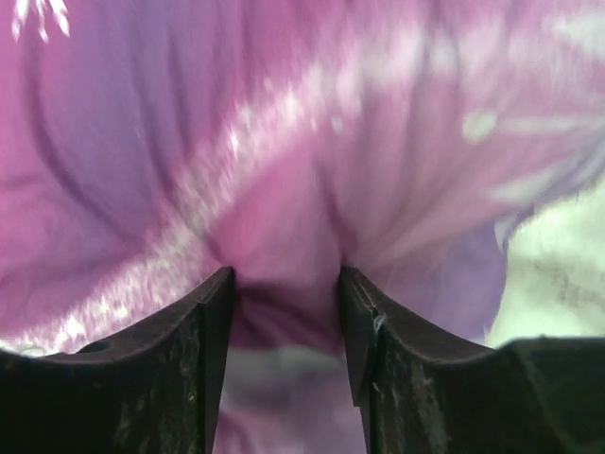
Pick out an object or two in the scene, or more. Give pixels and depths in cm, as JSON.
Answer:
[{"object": "pillowcase", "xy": [285, 142], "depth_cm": 14.8}]

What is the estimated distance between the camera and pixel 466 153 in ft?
0.519

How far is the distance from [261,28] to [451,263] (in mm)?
125

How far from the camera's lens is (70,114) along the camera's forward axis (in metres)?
0.155

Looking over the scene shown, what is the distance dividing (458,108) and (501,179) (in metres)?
0.037

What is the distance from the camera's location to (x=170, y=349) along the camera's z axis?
0.075 meters

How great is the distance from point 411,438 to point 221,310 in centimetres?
7.1

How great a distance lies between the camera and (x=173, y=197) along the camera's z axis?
156mm

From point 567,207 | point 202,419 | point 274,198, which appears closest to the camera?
point 202,419

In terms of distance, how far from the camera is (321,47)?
14.5 centimetres

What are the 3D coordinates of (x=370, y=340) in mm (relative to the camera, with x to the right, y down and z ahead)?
(16, 27, 90)

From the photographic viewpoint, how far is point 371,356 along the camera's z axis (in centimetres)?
9.0

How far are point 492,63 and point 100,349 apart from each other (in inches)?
6.76

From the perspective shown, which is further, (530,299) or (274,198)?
(530,299)

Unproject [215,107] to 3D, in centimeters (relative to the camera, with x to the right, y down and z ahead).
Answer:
(-3.7, -5.0, 15.2)

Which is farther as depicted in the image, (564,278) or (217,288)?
(564,278)

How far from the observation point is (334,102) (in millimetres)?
147

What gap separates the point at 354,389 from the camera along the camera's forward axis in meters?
0.115
